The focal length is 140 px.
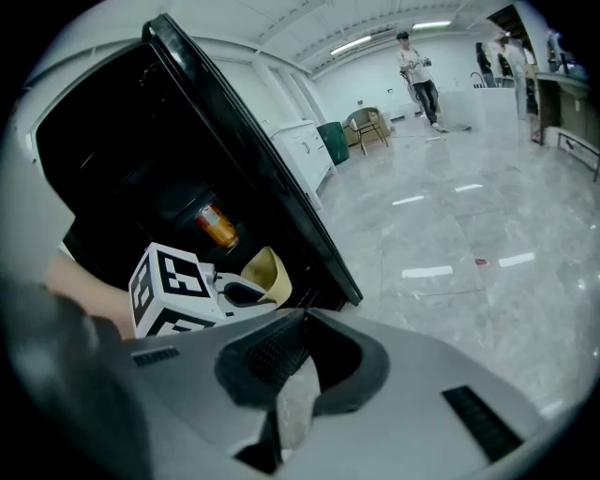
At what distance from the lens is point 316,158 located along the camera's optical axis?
55.05 inches

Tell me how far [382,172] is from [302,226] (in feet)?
4.43

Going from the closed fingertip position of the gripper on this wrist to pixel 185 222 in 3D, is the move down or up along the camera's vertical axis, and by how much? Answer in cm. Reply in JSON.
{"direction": "up", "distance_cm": 11.1}

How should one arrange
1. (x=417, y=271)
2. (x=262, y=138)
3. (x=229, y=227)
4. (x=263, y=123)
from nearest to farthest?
1. (x=262, y=138)
2. (x=229, y=227)
3. (x=417, y=271)
4. (x=263, y=123)

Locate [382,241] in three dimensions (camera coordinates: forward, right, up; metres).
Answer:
(0.683, 0.413, -0.009)

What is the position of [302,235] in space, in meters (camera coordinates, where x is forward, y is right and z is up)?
(0.319, -0.001, 0.009)

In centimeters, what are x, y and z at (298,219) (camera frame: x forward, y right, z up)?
(29.4, -0.9, 4.2)

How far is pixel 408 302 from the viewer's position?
1.383ft

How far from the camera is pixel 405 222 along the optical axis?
675 millimetres

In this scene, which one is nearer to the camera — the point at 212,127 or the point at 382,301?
the point at 212,127

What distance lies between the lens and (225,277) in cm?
20.5

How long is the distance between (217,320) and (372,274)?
2.037ft

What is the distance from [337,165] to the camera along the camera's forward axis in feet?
7.03

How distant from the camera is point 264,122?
4.198ft

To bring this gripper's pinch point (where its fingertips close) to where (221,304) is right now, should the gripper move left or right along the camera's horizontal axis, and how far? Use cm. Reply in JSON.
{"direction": "left", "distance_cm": 10.1}

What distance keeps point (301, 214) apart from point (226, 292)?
199mm

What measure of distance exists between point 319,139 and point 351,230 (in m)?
1.38

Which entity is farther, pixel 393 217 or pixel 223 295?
pixel 393 217

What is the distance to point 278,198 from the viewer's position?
0.27 metres

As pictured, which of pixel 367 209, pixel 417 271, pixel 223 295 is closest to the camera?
pixel 223 295

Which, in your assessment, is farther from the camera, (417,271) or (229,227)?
(417,271)

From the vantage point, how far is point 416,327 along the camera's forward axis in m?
0.35

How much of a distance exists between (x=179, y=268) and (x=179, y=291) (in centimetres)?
3.1

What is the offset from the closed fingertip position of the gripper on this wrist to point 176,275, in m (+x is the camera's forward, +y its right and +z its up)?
(0.005, -0.120, 0.017)

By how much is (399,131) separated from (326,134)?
5.450 feet

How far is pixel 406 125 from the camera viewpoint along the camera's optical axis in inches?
89.75

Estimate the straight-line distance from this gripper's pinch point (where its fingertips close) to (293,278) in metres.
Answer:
0.33
